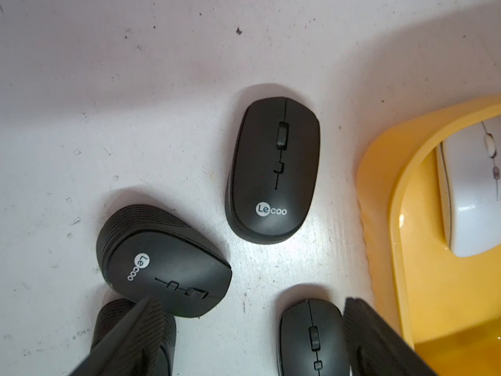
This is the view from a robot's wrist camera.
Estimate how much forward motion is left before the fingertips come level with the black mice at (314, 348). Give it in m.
0.060 m

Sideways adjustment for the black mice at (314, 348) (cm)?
5.1 cm to the right

